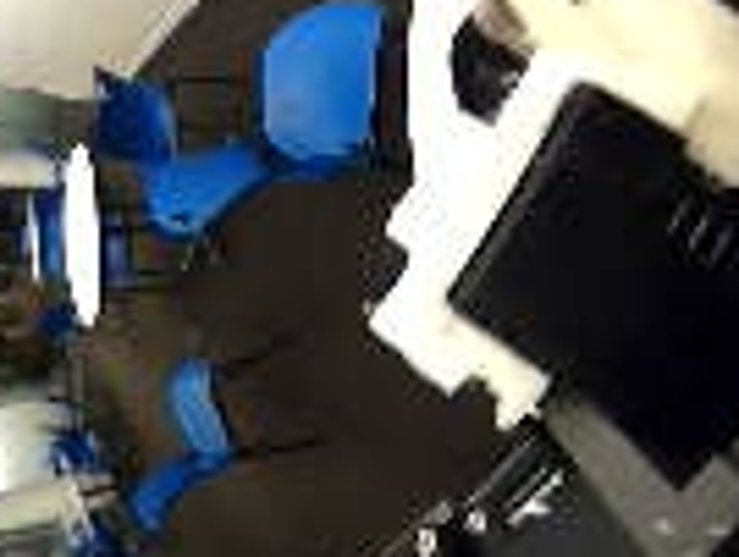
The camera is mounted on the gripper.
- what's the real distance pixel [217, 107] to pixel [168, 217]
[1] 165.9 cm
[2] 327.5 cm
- [1]
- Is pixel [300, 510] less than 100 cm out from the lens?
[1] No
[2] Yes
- [1]
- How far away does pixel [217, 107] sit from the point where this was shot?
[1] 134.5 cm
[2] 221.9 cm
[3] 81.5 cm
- [2]
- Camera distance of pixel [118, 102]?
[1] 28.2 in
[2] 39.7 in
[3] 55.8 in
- [3]
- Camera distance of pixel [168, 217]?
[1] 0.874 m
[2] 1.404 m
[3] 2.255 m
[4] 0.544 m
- [1]
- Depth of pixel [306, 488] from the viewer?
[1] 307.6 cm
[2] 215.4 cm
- [2]
